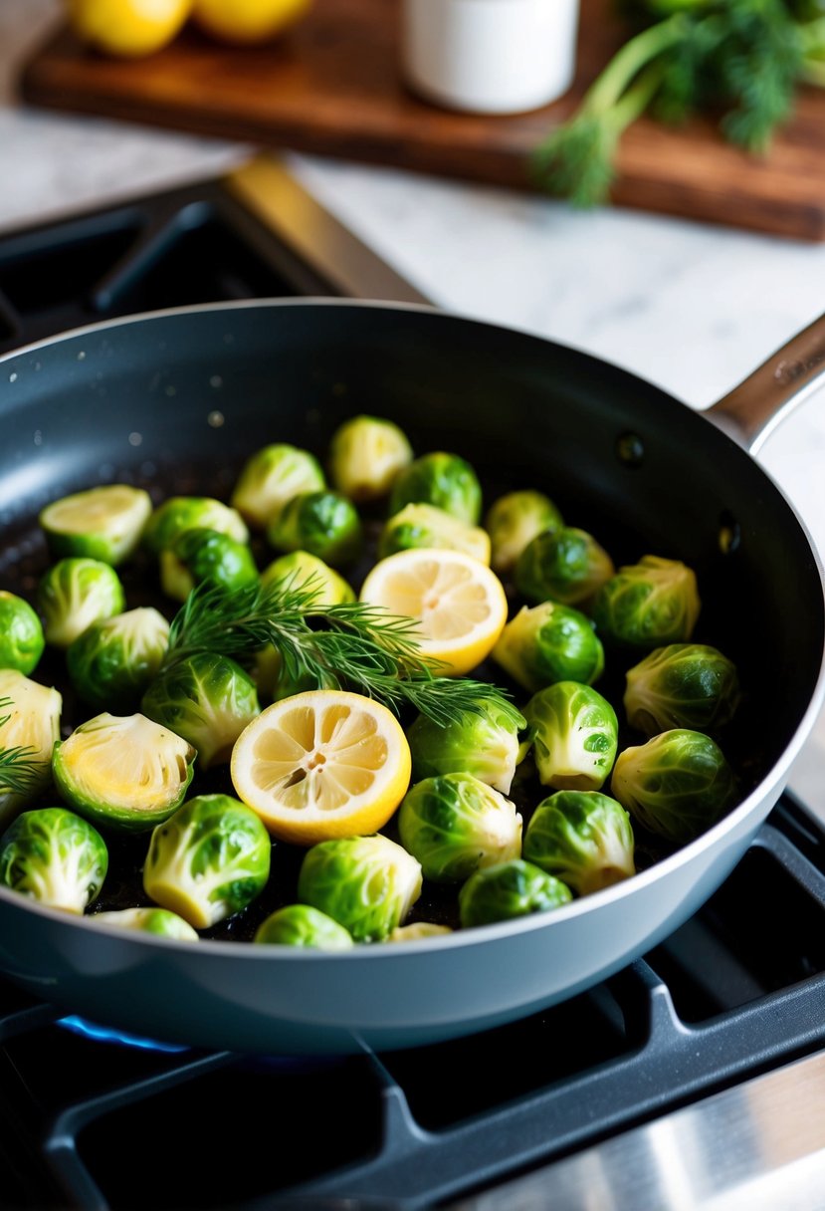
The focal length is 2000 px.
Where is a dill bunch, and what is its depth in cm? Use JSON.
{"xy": [326, 646], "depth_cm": 63.8}
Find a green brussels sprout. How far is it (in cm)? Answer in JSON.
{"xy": [123, 770], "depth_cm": 60.7}
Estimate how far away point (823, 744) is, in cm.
65.9
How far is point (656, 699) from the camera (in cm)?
64.8
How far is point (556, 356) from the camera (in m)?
0.72
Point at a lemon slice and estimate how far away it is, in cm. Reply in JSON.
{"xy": [321, 767], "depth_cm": 59.8}
